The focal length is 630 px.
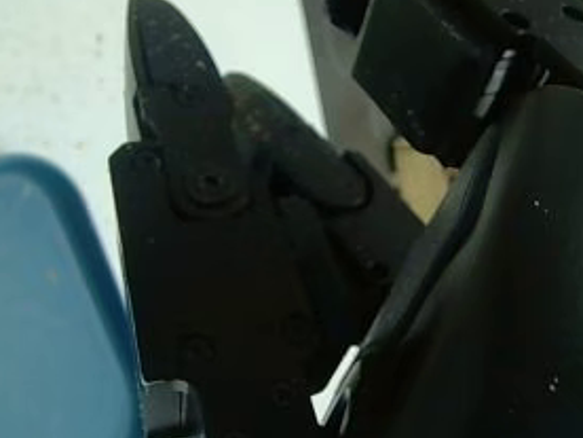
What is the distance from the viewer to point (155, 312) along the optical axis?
0.075m

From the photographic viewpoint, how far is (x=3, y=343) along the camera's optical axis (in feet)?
0.864

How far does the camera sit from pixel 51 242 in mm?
286

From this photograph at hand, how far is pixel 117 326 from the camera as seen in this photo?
316 mm

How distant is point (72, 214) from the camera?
29.1 centimetres

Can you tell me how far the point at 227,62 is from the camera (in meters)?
0.425

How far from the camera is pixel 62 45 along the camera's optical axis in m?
0.302

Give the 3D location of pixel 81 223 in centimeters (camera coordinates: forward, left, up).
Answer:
(29.4, 9.5, -0.2)

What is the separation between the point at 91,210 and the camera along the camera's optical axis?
316mm

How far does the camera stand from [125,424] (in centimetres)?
32.3

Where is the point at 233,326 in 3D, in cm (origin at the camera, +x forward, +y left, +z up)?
(7.5, 0.7, -1.3)

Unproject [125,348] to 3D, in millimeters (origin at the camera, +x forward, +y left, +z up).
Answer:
(322, 82, -65)
